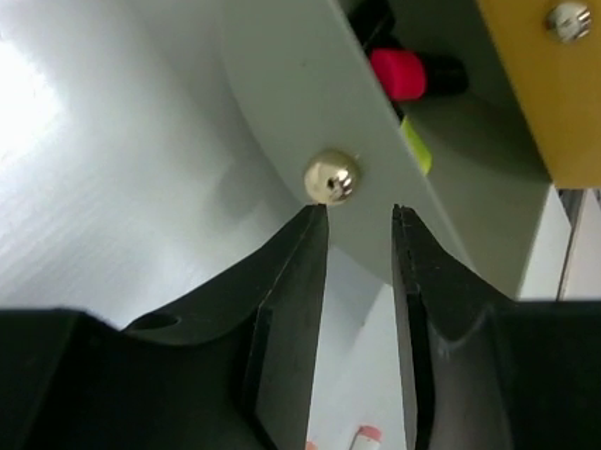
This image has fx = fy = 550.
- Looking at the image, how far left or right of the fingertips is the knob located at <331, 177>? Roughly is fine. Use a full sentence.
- The arm's lateral step to align the jaws with the knob located at <331, 177> is 12 millimetres left.
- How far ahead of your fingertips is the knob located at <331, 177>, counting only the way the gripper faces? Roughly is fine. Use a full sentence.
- In the pointing direction, the distance still to close between the jaws and the knob located at <331, 177> is 50 millimetres.
